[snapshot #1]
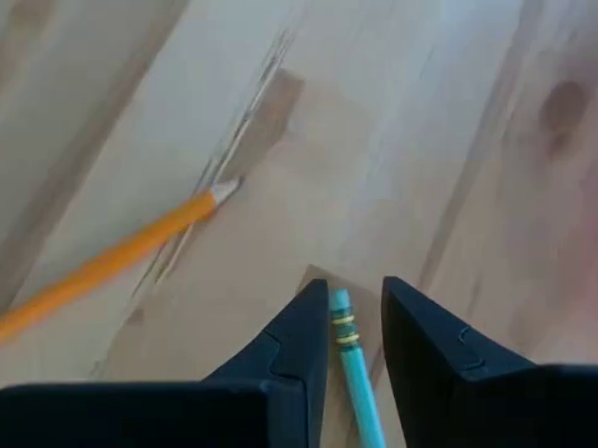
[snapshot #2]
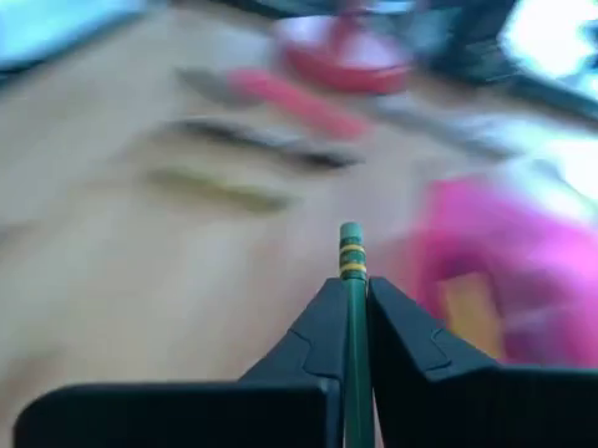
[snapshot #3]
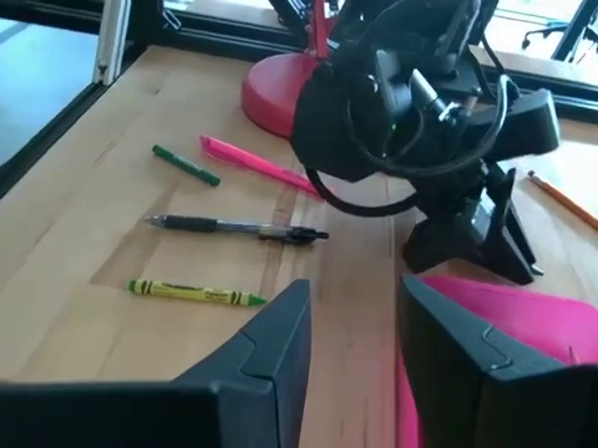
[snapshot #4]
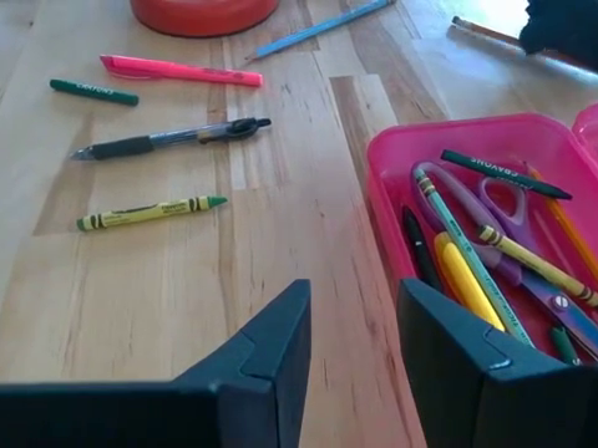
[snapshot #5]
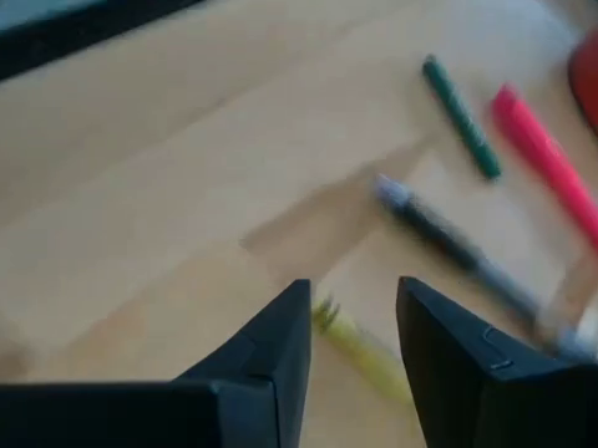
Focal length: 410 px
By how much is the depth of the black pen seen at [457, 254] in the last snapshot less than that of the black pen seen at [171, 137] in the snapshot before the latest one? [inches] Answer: 5.2 inches
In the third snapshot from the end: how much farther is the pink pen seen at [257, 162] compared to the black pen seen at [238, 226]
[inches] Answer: 2.1 inches
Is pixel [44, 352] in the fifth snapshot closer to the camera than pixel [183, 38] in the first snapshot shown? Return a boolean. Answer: True
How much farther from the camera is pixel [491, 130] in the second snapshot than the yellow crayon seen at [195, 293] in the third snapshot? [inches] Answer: 6.3 inches
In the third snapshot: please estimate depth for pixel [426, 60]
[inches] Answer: 10.2 inches
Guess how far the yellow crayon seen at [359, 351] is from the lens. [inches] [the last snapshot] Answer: 5.4 inches
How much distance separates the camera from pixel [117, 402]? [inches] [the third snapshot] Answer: 1.4 inches
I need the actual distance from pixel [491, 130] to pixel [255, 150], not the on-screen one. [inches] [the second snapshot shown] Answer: 10.9 inches
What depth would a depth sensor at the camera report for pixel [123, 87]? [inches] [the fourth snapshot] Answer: 13.1 inches
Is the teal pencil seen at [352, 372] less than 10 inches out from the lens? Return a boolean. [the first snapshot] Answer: True
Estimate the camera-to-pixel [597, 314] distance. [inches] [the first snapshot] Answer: 5.8 inches
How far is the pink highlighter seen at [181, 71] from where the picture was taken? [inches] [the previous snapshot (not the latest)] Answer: 13.3 inches
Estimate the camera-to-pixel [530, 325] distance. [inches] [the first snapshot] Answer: 5.8 inches
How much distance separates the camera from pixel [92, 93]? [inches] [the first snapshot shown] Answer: 6.1 inches
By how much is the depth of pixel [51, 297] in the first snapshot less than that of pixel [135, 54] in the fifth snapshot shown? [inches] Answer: 1.1 inches
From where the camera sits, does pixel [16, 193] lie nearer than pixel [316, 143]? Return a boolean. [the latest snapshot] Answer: True
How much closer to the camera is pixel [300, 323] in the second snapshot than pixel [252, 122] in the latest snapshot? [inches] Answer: 3.6 inches
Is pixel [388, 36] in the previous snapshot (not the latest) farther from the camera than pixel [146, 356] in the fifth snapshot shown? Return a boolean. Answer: True
